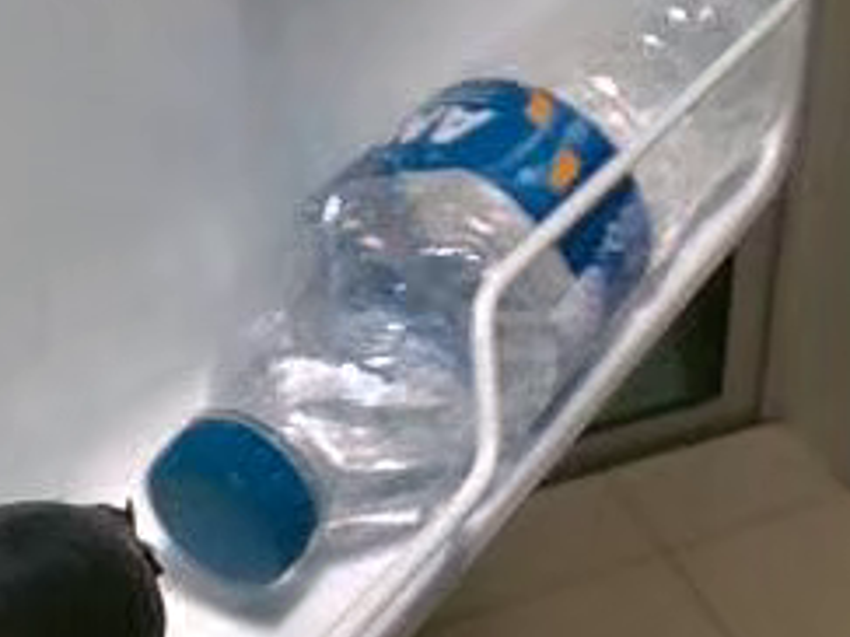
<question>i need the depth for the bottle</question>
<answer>26.2 centimeters.</answer>
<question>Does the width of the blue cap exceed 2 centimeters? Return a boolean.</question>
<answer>True</answer>
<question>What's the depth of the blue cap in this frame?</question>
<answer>24.1 centimeters.</answer>
